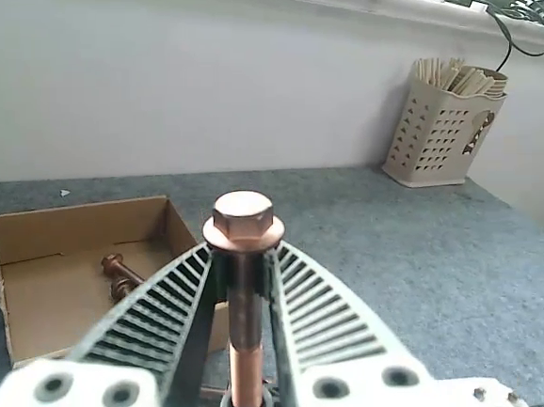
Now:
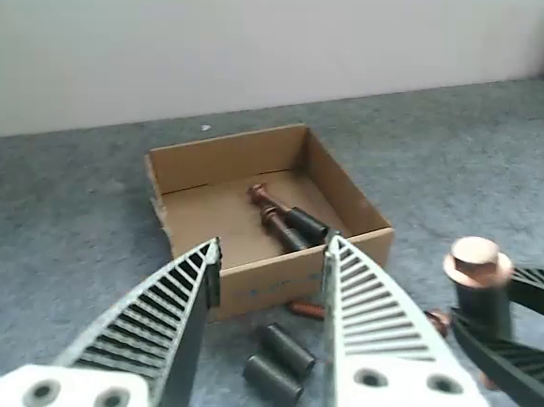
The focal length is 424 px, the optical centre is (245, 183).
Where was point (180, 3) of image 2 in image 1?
[44, 69]
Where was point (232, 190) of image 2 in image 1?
[85, 260]
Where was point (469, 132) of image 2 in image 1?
[310, 210]
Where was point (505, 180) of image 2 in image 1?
[337, 254]
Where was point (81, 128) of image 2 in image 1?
out of view
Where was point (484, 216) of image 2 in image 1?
hidden
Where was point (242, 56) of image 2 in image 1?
[108, 126]
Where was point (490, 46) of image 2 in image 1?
[329, 137]
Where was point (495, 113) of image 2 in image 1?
[332, 194]
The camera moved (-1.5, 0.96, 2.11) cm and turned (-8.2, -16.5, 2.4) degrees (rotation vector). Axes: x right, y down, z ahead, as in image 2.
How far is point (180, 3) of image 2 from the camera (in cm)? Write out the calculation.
Match in image 1: (44, 69)
Lens distortion: small
Without the rotation = (44, 69) rotated by (8.2, 16.5, -2.4) degrees = (168, 20)
Parallax in y = 20 - 3 = 17 px
Pixels from centre = 20 - 183 = -163 px
Depth = (focal length × move down - pixels from centre × move ahead) / parallax = (424 × 0.96 - (-163) × 2.11) / 17 = (407.04 - (-343.93)) / 17 = 750.97 / 17 = 44.2 cm
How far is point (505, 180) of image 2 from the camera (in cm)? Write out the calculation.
Match in image 1: (337, 254)
Lens distortion: small
Without the rotation = (337, 254) rotated by (8.2, 16.5, -2.4) degrees = (477, 190)
Parallax in x = 477 - 505 = -28 px
Pixels from centre = 477 - 245 = 232 px
Depth = (focal length × move right - pixels from centre × move ahead) / parallax = (424 × (-1.5) - 232 × 2.11) / (-28) = (-636 - 489.52) / (-28) = -1125.52 / (-28) = 40.2 cm
